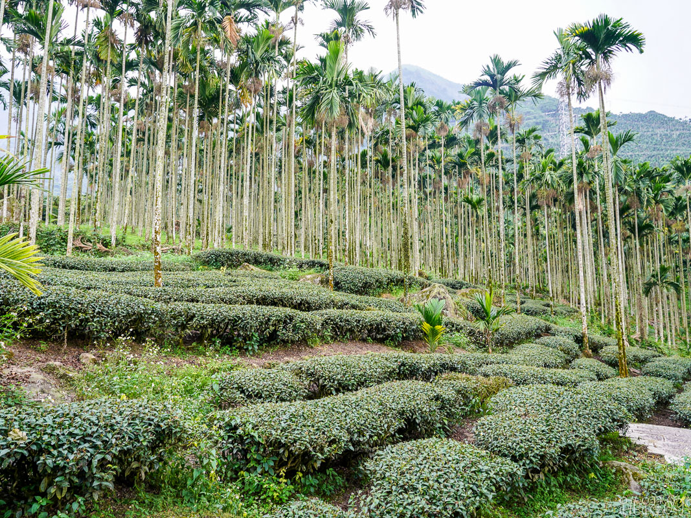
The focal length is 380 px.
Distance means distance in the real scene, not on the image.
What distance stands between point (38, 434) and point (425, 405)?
16.3 feet

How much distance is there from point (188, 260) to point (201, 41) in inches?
358

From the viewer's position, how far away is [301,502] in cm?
392

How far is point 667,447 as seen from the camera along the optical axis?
709 centimetres

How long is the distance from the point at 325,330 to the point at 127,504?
7.16 meters

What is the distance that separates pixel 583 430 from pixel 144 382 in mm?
6830

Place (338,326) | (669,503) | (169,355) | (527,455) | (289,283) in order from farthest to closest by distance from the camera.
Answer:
(289,283) → (338,326) → (169,355) → (527,455) → (669,503)

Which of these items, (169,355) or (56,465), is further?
(169,355)

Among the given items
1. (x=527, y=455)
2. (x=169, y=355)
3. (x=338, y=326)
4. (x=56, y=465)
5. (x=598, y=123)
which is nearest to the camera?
(x=56, y=465)

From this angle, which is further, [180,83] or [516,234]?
[516,234]

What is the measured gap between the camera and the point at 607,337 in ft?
74.3

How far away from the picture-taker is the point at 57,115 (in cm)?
2847

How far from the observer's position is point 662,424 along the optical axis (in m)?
9.91

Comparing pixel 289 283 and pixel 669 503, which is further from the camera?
pixel 289 283

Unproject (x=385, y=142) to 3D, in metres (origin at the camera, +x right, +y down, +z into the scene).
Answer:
(3.32, -9.60, 31.27)

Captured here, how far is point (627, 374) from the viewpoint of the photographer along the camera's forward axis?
12.4 metres

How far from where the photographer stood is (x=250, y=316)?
9064mm

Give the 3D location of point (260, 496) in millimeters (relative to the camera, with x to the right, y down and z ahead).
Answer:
(-959, 2664, 4229)

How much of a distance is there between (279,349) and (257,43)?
54.9 ft

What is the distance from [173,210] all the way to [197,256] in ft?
25.9

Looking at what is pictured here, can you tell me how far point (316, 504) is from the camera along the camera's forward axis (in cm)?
393

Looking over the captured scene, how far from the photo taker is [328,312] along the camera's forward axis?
11.1 meters

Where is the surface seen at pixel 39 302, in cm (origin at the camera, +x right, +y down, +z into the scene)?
(-543, 78, 664)
